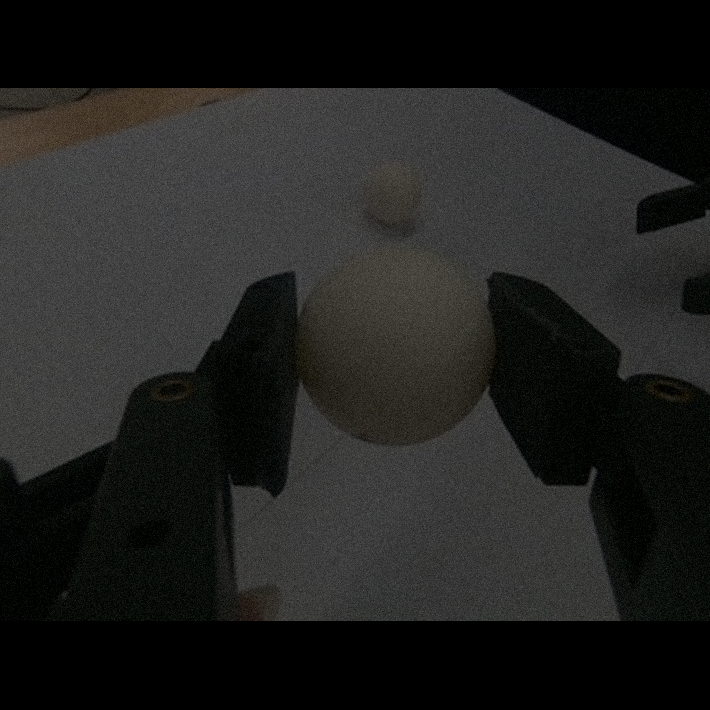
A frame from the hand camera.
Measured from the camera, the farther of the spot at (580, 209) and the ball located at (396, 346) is the spot at (580, 209).
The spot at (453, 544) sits 0.204 metres from the camera.
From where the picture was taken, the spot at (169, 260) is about 0.286 metres away.
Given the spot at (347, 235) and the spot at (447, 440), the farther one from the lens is the spot at (347, 235).
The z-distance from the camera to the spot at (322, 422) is 0.232 metres.
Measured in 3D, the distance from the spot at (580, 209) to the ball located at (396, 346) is 0.364 metres.
